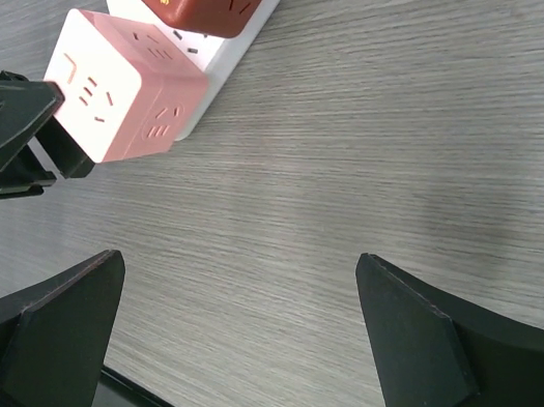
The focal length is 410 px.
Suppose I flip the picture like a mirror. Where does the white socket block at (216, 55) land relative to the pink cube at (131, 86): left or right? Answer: left
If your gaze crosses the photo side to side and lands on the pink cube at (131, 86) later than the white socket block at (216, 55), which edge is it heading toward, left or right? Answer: left
